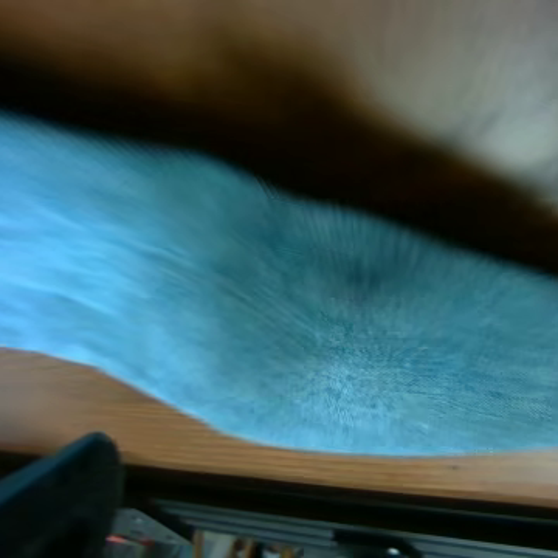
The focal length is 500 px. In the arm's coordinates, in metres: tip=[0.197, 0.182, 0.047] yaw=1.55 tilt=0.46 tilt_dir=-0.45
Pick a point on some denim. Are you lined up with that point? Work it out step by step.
Denim: at (444, 318)
Spot straight below the gripper: (393, 254)
Offset right in the image ≈ 0.016 m
Offset up in the image ≈ -0.021 m
Image right, in the arm's axes = (cos(yaw), sin(yaw)) = (cos(1.55), sin(1.55)) = (0.021, 1.000)
Image up, in the arm's axes = (-sin(yaw), cos(yaw)) = (-1.000, 0.021)
Move = offset right * image right + offset up * image up = 0.016 * (0.021, 1.000) + (-0.021) * (-1.000, 0.021) = (0.021, 0.016) m
Goal = tip + move = (0.197, 0.182) + (0.021, 0.016) = (0.218, 0.198) m
Length of the move = sqrt(0.021^2 + 0.016^2) = 0.026 m
Lined up (within 0.02 m)? 0.026 >= 0.02, so no
